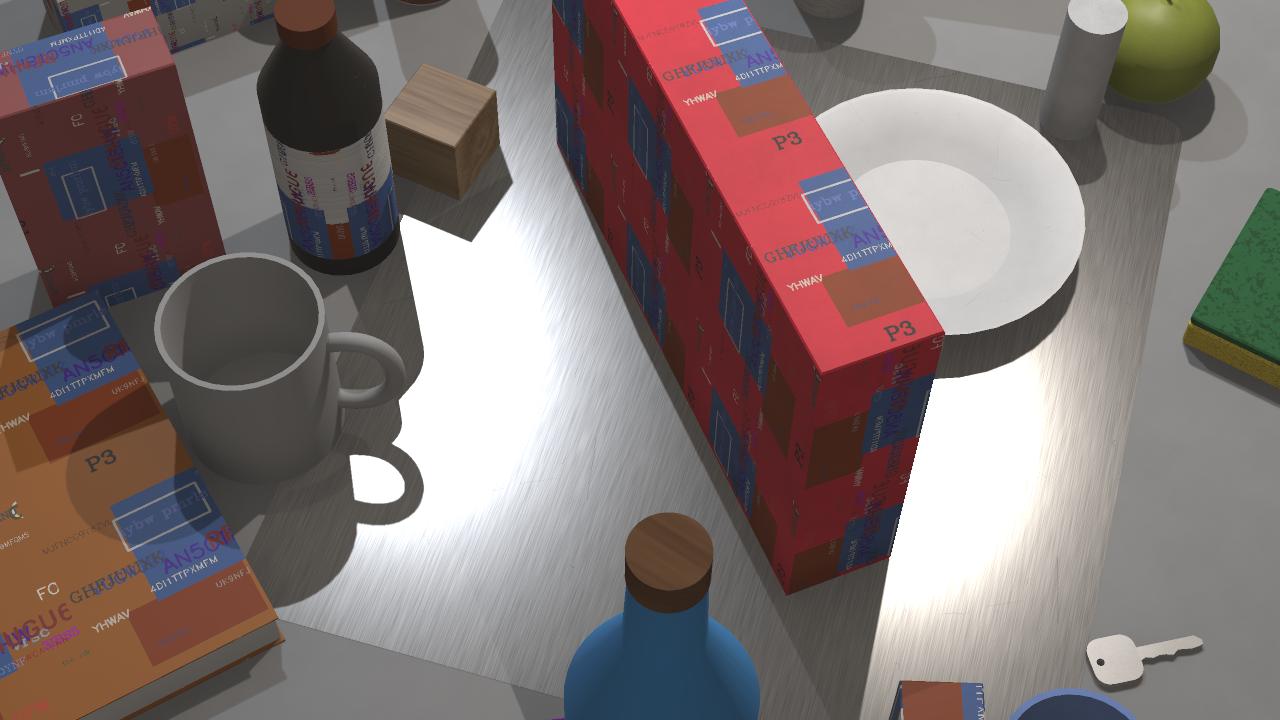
Prompt: Please determine how far apart the box at [104, 161] and the mug at [254, 342] are. I need it in cm. Round it. Leave out the unit.
Response: 13

Prompt: is the bottle at [328, 142] closer than 160 centimeters to the camera
Return a boolean.
Response: True

Prompt: Check whether the distance from the camera to the box at [104, 161] exceeds 68 centimeters. Return a boolean.
Response: True

Prompt: Camera distance of pixel [208, 160], in cm? Round it. Leave out the unit.
Response: 115

Prompt: Given 140 centimeters, is pixel [127, 161] nearer the camera than that? Return a boolean.
Response: True

Prompt: distance from pixel [139, 541] to the bottle at [328, 142], in cm? Round it. Leave out the unit.
Response: 22

